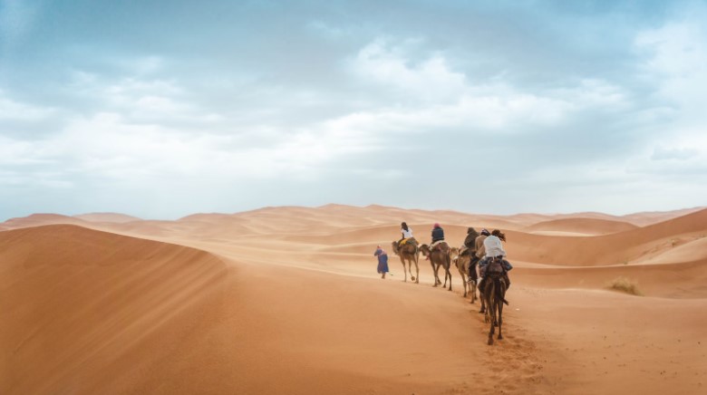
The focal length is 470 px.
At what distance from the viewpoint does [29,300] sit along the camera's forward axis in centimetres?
1708

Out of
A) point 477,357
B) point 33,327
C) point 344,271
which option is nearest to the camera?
point 477,357

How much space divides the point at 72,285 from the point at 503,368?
15896 millimetres

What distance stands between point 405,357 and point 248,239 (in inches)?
1529

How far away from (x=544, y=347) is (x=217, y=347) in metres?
6.42

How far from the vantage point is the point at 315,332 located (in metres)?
9.72

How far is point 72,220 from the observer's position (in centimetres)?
6650

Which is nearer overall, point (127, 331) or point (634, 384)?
point (634, 384)

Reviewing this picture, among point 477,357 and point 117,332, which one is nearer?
point 477,357

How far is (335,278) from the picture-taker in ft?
44.6

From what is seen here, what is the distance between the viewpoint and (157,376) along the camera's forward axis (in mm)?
8773

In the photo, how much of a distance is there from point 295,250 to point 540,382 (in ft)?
97.9

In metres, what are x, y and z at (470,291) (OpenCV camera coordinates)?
(3.56, 2.85, 14.31)

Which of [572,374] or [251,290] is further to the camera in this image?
[251,290]

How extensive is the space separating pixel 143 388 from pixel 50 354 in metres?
7.35

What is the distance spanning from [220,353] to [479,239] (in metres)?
6.73

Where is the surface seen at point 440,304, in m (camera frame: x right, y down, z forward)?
(2.31, 2.84, 12.48)

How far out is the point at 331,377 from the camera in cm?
784

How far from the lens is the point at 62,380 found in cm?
1148

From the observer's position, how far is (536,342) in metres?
9.90

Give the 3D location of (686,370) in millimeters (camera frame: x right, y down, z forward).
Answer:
(5255, 2724, 7445)

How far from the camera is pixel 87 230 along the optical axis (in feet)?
72.0

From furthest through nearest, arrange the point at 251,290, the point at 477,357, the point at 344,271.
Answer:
the point at 344,271
the point at 251,290
the point at 477,357
